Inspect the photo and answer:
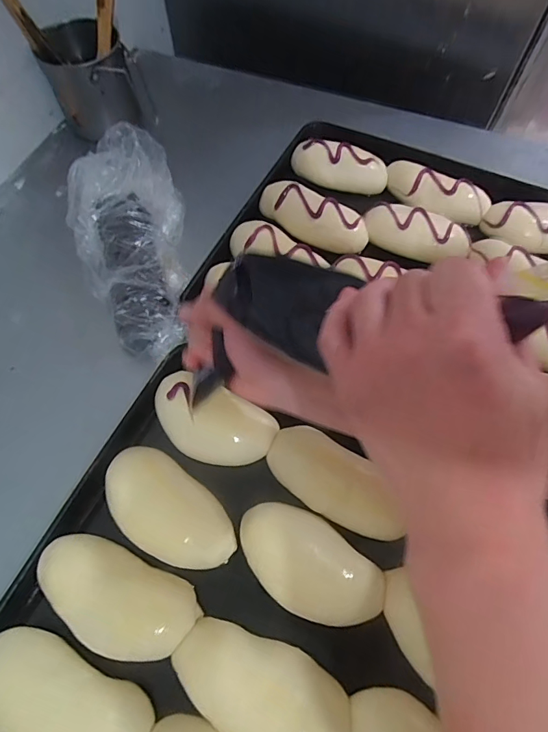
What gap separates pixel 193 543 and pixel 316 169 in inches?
20.37

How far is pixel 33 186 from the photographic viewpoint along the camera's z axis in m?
0.626

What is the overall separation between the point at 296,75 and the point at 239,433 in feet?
2.835

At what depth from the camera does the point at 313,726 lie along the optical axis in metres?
0.324

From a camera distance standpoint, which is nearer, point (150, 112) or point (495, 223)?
point (495, 223)

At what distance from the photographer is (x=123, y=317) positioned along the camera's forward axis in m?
0.460

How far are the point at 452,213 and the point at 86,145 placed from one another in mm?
579

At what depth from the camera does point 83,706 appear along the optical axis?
0.325 metres

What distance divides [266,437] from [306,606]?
0.154m

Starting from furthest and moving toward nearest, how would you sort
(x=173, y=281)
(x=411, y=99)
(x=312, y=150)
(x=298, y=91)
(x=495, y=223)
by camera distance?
(x=411, y=99) → (x=298, y=91) → (x=312, y=150) → (x=495, y=223) → (x=173, y=281)

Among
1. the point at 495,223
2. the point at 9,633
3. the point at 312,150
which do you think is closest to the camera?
the point at 9,633

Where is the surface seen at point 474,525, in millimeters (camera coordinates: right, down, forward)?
(79, 63, 166)

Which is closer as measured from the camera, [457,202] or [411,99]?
[457,202]

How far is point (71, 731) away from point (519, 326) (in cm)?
41.1

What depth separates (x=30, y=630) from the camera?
35.6 cm

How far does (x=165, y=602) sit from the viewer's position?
36.7 centimetres

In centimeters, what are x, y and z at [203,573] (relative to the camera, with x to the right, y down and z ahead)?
(-6.6, 19.2, 39.2)

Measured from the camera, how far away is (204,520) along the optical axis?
1.309 feet

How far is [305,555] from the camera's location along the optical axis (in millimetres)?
376

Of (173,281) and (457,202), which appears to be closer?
(173,281)

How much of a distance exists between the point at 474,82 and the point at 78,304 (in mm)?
850

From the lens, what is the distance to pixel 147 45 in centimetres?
89.9

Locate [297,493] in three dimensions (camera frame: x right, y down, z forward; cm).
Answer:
(2.3, 12.4, 41.0)
